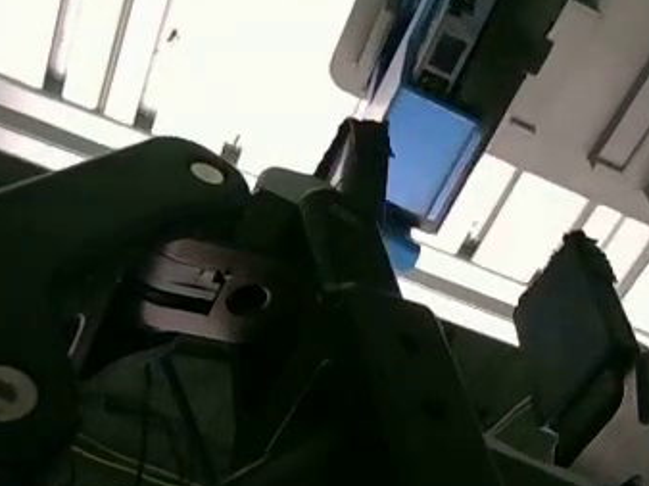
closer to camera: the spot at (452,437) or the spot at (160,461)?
The spot at (452,437)

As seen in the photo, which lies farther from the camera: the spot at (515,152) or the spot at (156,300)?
The spot at (515,152)

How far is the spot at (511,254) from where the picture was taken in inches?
~14.3 in

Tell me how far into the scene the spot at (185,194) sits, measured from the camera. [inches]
~3.9 in

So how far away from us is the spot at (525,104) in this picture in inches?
~12.2 in

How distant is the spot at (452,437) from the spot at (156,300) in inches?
~1.8 in

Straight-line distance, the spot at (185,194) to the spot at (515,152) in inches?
~10.0 in

